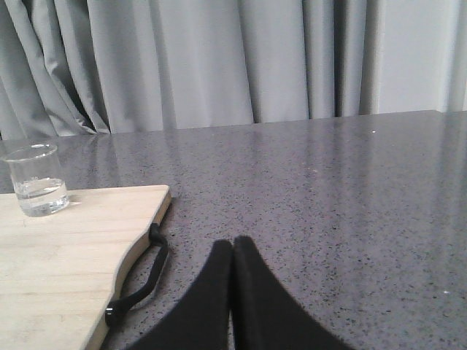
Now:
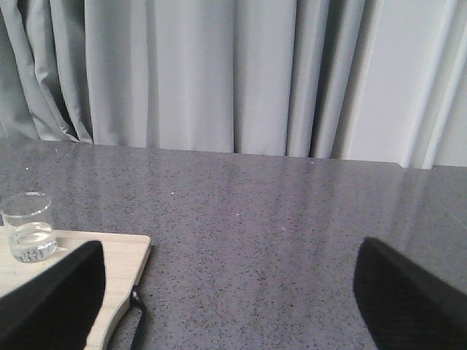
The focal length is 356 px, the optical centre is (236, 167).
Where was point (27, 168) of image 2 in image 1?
hidden
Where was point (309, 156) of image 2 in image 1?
[335, 116]
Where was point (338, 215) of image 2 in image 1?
[375, 154]
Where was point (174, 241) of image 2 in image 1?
[196, 192]
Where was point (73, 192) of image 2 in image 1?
[90, 168]
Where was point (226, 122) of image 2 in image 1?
[242, 90]
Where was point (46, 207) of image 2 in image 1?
[51, 152]
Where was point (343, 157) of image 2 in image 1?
[372, 112]
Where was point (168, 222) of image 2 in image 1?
[189, 179]
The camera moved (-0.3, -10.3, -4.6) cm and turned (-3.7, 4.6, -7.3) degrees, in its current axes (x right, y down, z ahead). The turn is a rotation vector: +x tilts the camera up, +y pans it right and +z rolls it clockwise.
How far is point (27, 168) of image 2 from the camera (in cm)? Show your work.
In image 1: hidden, so can't triangulate
Depth: about 62.6 cm
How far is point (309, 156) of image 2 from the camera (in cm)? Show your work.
In image 1: (335, 116)
Lens distortion: small
Without the rotation = (335, 116) rotated by (3.7, -4.6, 7.3) degrees = (313, 105)
Parallax in y = 105 - 156 = -51 px
Pixels from centre = 105 - 167 = -62 px
Depth = (focal length * move down - pixels from centre * move ahead) / parallax = (356 * (-10.3) - (-62) * (-4.6)) / (-51) = (-3666.8 - 285.2) / (-51) = -3952 / (-51) = 77.5 cm
